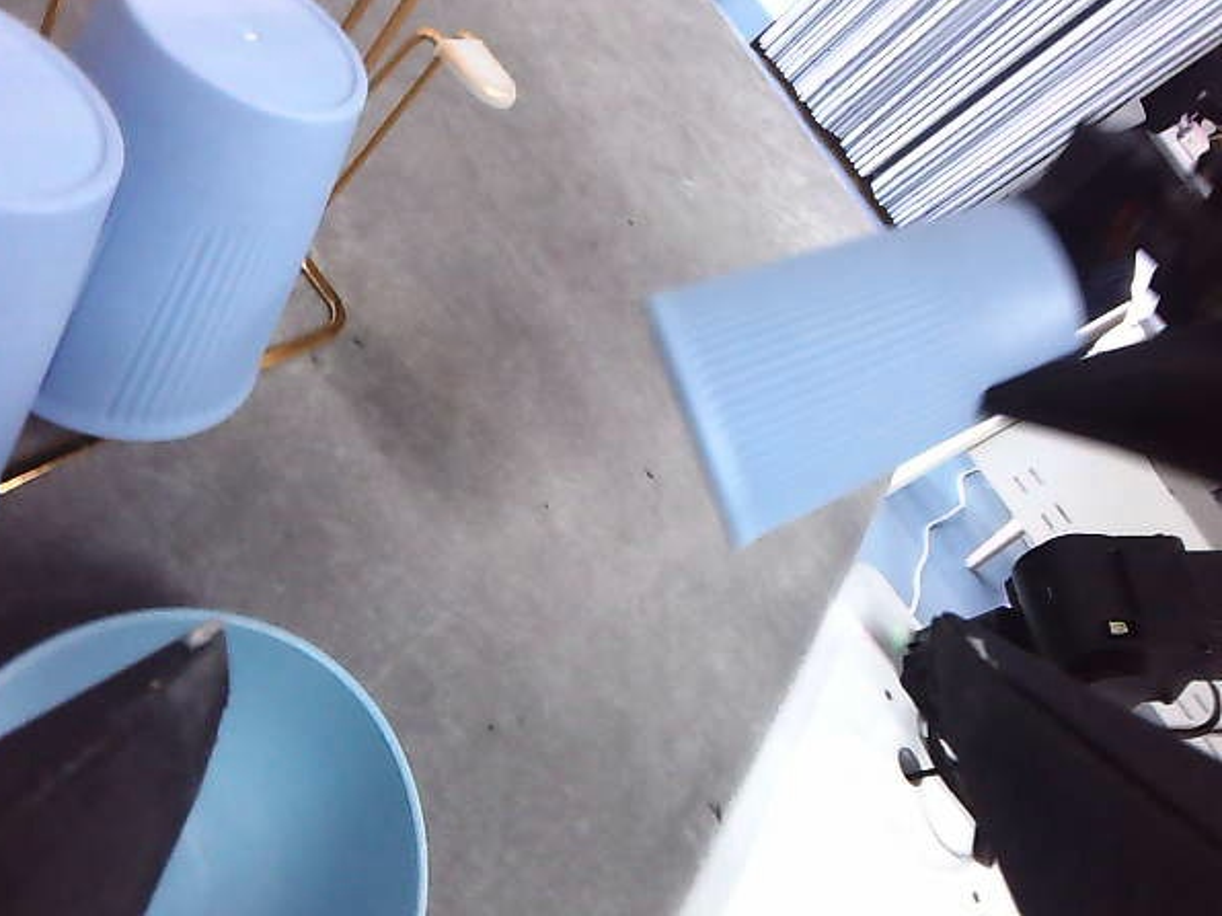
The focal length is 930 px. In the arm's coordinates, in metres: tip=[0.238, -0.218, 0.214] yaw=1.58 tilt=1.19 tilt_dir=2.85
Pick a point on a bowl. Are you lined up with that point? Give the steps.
Bowl: pixel (300, 754)
Where the gripper would land if it went straight down: below the image
Gap right in the image ~ 0.020 m
Gap up in the image ~ 0.044 m
Image right, in the arm's axes = (cos(yaw), sin(yaw)) = (cos(1.58), sin(1.58)) = (-0.009, 1.000)
Image up, in the arm's axes = (-sin(yaw), cos(yaw)) = (-1.000, -0.009)
Move = gap right * image right + gap up * image up = 0.020 * (-0.009, 1.000) + 0.044 * (-1.000, -0.009) = (-0.044, 0.020) m
Goal = tip + move = (0.238, -0.218) + (-0.044, 0.020) = (0.194, -0.198) m
Length of the move = sqrt((-0.044)**2 + 0.020**2) = 0.048 m
Lined up (within 0.02 m)? 0.048 >= 0.02, so no
